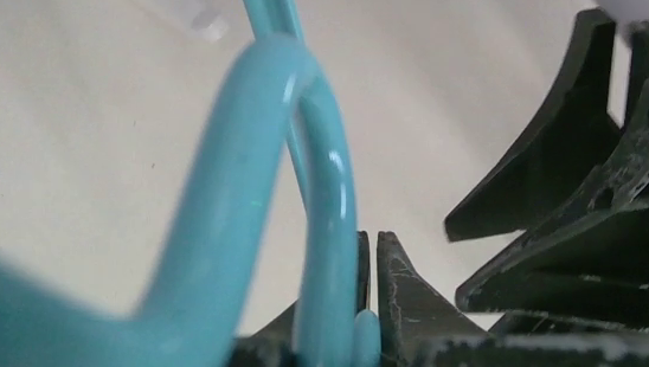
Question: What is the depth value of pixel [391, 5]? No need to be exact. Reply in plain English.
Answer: Pixel [391, 5] sits 53 cm from the camera.

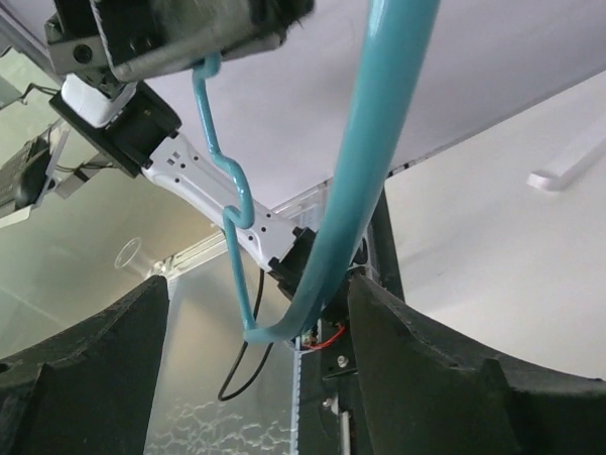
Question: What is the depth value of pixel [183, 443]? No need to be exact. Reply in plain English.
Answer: Pixel [183, 443] sits 63 cm from the camera.

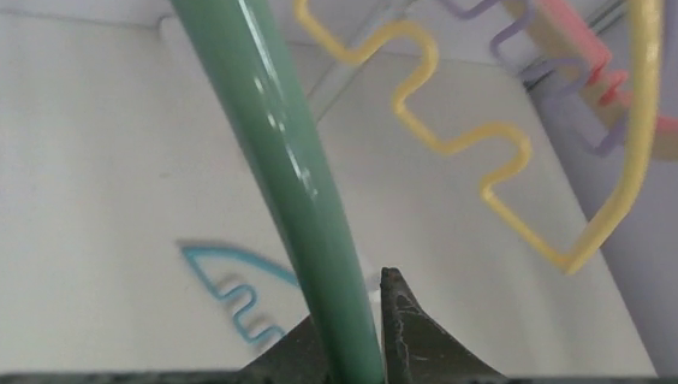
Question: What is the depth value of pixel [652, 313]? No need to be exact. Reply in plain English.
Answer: Pixel [652, 313] sits 79 cm from the camera.

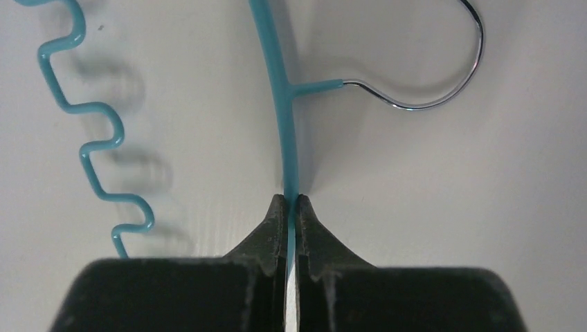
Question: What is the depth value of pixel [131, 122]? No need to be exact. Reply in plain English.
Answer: Pixel [131, 122] sits 15 cm from the camera.

